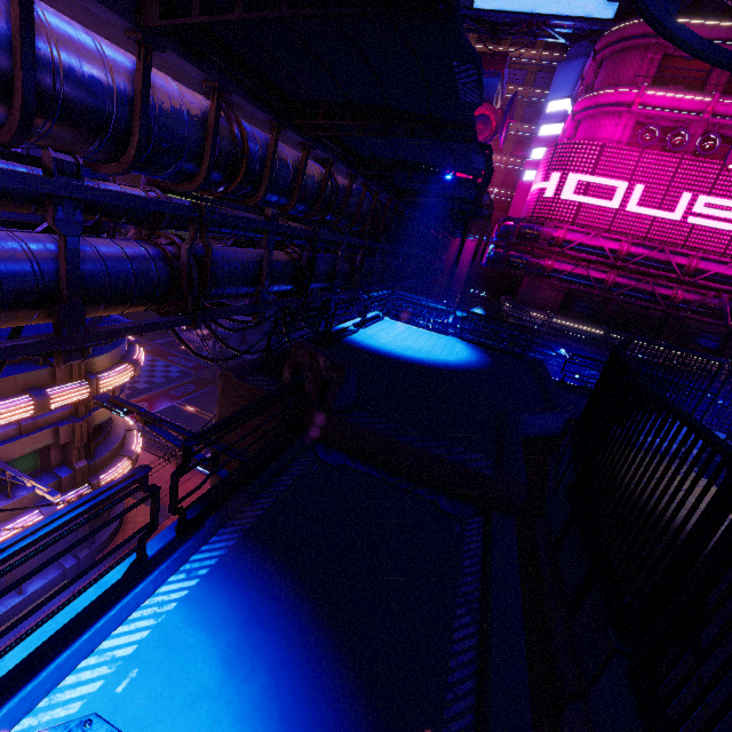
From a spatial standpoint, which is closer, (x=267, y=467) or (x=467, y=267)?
(x=267, y=467)

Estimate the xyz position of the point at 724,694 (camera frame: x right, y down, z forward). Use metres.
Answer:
(3.22, 2.95, 3.28)

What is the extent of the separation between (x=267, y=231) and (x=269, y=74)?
3.31 m

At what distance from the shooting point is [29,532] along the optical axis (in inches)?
97.4

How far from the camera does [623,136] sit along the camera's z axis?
3080 centimetres

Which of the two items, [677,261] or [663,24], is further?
[677,261]

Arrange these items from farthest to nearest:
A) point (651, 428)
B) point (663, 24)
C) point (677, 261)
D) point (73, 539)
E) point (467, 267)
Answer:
1. point (467, 267)
2. point (677, 261)
3. point (73, 539)
4. point (663, 24)
5. point (651, 428)

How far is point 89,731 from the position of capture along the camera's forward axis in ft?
8.70

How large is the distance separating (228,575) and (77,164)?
5632 mm

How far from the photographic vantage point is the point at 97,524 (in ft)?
57.5

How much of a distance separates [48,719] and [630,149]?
41180 mm

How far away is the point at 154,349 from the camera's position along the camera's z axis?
40375mm

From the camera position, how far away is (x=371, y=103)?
739 centimetres

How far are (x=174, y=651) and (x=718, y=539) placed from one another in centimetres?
437

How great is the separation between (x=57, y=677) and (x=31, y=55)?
20.6ft

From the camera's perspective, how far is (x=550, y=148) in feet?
109

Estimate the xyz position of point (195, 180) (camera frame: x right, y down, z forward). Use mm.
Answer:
(-3362, -3654, 7195)

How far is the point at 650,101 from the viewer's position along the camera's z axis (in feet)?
95.8

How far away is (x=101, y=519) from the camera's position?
17.8m

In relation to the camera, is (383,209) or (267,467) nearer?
(267,467)

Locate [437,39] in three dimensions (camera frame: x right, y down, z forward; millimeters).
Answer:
(883, -4036, 4523)

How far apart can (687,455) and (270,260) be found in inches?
363

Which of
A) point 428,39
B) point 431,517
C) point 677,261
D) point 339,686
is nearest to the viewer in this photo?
point 339,686
